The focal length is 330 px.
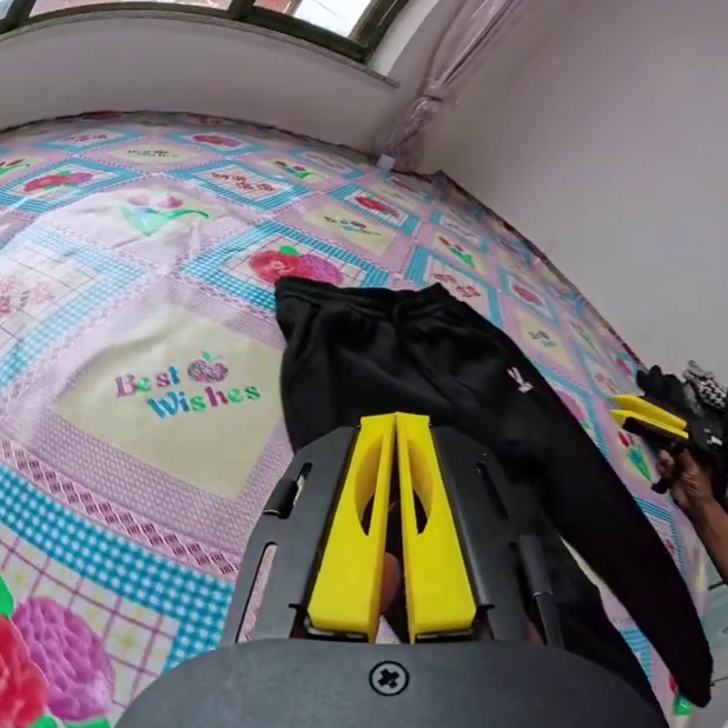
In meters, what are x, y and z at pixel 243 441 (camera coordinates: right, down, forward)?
(-0.098, 0.059, 0.255)

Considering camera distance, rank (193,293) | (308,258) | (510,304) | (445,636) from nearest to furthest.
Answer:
(445,636) → (193,293) → (308,258) → (510,304)

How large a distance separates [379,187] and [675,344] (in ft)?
4.092

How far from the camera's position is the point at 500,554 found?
0.064 m

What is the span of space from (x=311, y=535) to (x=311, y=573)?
0.010m

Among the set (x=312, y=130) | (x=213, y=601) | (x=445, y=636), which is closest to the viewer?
(x=445, y=636)

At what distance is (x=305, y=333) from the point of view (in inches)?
13.42

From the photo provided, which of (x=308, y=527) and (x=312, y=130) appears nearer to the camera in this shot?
(x=308, y=527)

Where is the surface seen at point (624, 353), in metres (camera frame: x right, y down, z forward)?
(1.018, -0.080, 1.062)

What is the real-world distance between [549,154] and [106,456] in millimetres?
1736

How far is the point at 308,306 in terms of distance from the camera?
1.206ft

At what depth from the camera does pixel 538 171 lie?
1.263m

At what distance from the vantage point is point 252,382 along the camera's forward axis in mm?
301

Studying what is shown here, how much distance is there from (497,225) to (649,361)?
90.8cm

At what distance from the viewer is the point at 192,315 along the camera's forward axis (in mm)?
327

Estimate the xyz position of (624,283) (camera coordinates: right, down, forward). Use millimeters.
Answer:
(1036, -376, 1081)

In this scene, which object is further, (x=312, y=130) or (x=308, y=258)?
(x=312, y=130)

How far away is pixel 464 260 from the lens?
857mm

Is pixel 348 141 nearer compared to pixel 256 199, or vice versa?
pixel 256 199

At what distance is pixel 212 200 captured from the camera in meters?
0.529

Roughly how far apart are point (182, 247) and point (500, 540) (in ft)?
1.564

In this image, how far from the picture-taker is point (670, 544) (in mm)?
421

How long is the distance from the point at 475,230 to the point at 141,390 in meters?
1.254
